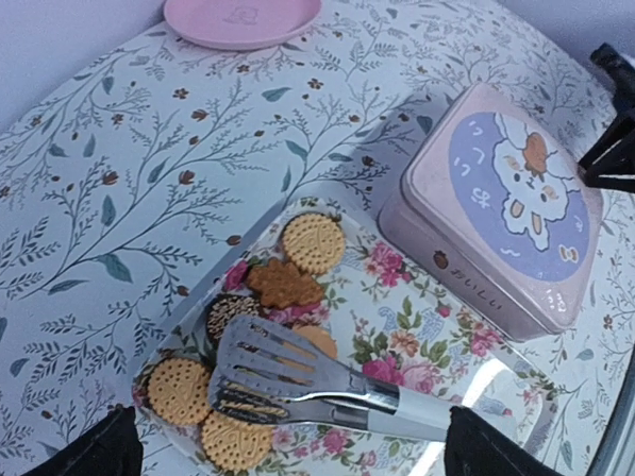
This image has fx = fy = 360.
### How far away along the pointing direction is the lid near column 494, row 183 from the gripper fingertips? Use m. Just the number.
0.189

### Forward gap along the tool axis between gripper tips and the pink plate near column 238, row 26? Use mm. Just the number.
402

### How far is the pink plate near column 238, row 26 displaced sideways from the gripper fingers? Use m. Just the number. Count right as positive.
-0.066

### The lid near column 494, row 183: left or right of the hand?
right

